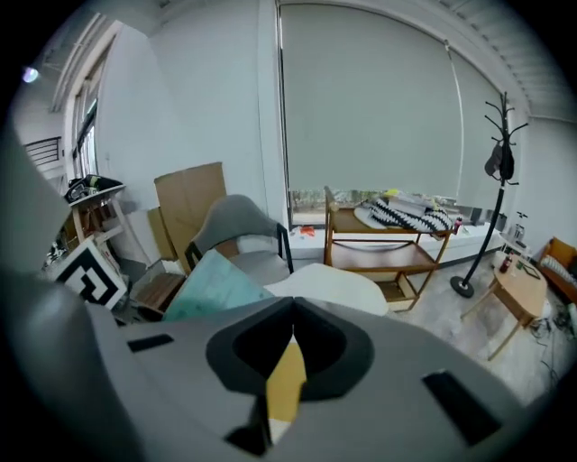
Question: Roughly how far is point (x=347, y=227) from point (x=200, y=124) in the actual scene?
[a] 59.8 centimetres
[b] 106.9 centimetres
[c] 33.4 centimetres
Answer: b

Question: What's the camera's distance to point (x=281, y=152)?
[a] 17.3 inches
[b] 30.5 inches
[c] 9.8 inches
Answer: b

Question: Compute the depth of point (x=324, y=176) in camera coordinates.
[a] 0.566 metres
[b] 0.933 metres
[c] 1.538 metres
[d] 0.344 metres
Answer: b

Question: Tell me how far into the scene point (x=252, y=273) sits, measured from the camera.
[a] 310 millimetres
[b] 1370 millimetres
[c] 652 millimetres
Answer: c

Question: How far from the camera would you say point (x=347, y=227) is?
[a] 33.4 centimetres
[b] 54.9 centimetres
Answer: b

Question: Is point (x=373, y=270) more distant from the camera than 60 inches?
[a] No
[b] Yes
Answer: a

